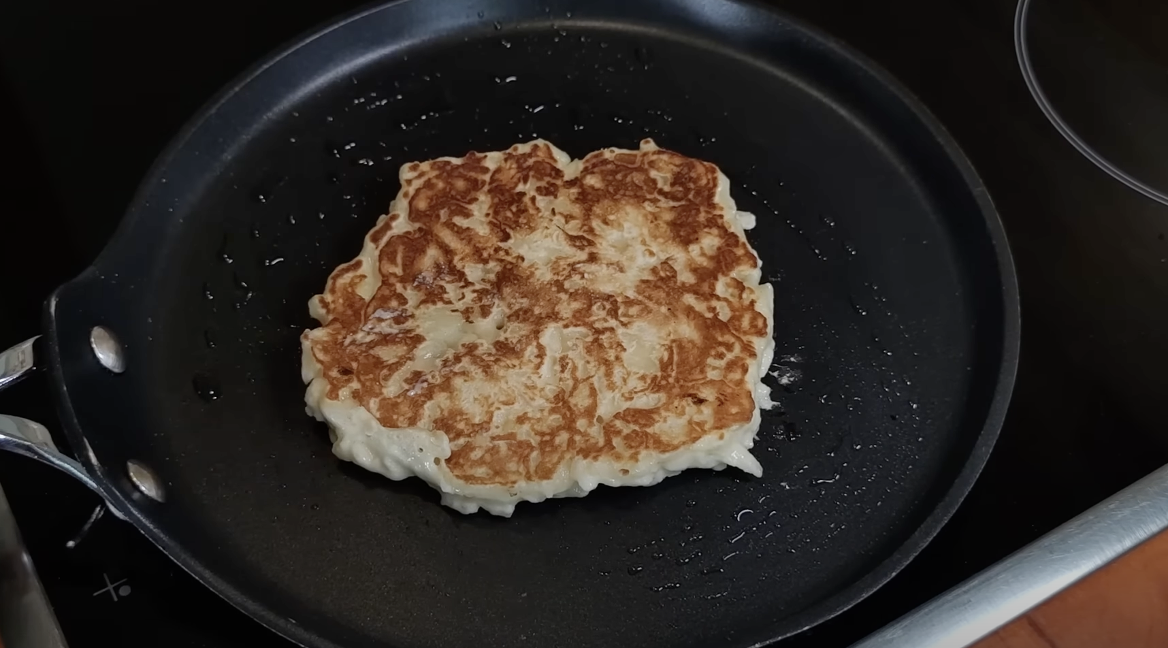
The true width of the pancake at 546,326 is 0.145 m.
